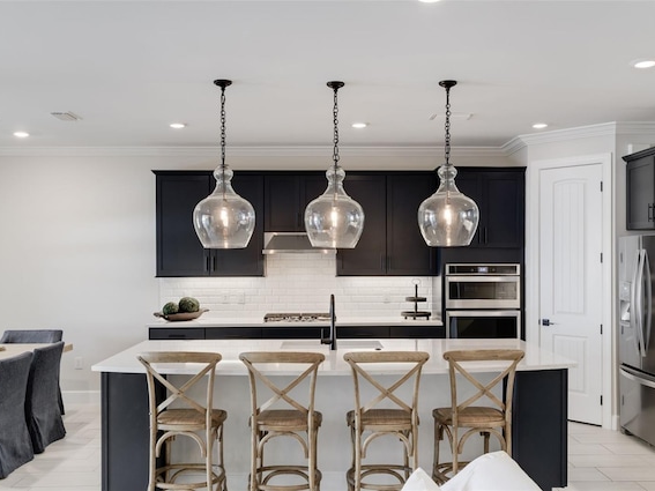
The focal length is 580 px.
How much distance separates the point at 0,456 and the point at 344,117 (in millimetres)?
3633

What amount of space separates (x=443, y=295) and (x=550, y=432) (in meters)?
2.20

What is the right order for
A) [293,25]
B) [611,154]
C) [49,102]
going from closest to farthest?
[293,25] < [49,102] < [611,154]

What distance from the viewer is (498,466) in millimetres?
1950

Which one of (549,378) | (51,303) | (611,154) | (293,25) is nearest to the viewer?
(293,25)

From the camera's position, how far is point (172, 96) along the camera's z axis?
4226 mm

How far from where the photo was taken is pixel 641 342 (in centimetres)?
467

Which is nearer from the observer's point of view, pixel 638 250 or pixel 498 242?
pixel 638 250

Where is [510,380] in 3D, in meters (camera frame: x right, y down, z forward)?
(1.05, 0.78, 3.33)

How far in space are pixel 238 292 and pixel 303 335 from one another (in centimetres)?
101

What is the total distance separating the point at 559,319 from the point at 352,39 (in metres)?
3.65

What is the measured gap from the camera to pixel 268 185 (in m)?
6.04

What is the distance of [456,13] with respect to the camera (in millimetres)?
2744

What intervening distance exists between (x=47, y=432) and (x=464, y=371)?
11.8 feet

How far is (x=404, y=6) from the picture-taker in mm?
2673

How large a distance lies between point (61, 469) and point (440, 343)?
116 inches

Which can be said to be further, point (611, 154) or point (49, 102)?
point (611, 154)

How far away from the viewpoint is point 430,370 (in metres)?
3.42

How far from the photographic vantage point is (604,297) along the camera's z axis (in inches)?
206

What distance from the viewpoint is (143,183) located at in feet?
20.8

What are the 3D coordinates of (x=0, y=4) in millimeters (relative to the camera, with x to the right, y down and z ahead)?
(-1480, -1093, 2656)

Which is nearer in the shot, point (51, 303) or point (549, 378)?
point (549, 378)

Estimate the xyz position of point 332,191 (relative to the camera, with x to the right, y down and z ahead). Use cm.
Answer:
(3, -34, 362)
